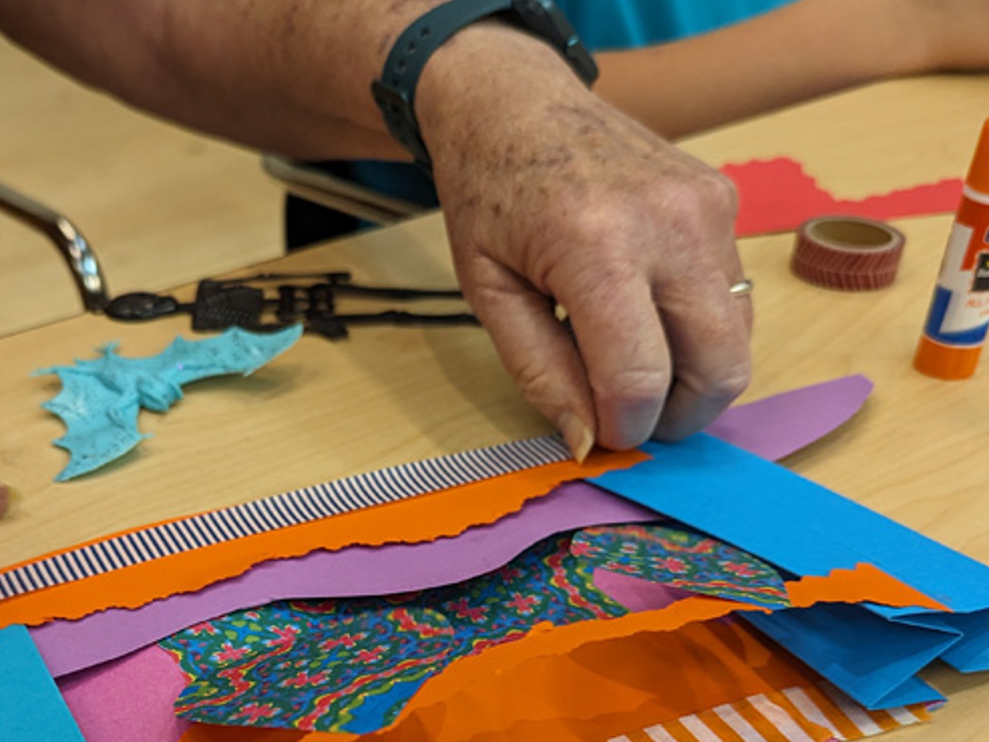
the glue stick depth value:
0.618 m
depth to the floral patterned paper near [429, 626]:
0.521 m
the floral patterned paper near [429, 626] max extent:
0.181 m
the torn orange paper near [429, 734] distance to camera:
0.490 m
